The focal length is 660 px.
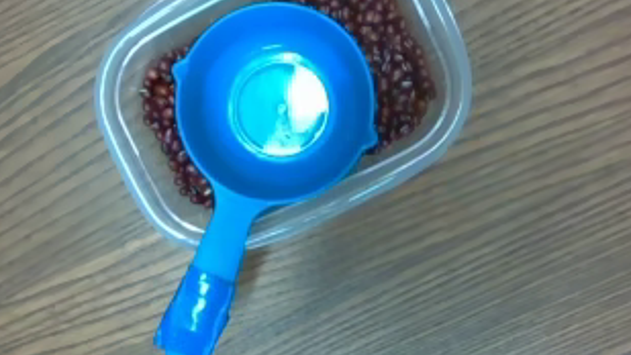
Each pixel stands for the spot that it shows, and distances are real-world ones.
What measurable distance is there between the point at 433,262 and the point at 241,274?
0.106 m

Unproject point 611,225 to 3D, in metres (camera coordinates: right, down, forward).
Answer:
(0.156, 0.026, 0.370)

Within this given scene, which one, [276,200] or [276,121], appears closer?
[276,200]

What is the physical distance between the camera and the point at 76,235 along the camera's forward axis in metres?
0.370

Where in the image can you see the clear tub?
(440, 9)

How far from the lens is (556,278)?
373 mm

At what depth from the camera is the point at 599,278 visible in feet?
1.223

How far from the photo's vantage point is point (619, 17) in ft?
1.175

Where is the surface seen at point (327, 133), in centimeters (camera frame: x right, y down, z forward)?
(0.5, -2.0, 30.8)

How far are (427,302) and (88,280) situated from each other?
193 mm

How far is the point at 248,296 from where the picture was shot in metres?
0.374

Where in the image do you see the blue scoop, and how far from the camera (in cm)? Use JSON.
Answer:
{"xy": [272, 111], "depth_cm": 31.6}

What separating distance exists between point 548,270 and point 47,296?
11.11 inches

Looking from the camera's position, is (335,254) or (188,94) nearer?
(188,94)

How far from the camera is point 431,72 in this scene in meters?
0.300

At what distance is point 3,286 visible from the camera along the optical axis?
373 millimetres

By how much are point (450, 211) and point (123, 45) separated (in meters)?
0.193

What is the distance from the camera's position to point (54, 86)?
14.19 inches

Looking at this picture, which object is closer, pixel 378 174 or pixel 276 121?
pixel 378 174
